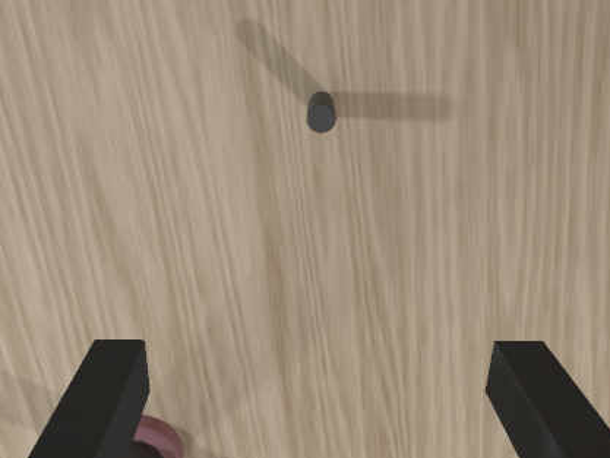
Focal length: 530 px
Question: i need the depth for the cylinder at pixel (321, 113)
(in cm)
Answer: 37.4

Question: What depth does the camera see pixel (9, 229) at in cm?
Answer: 49.6

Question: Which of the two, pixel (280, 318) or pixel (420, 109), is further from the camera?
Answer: pixel (280, 318)

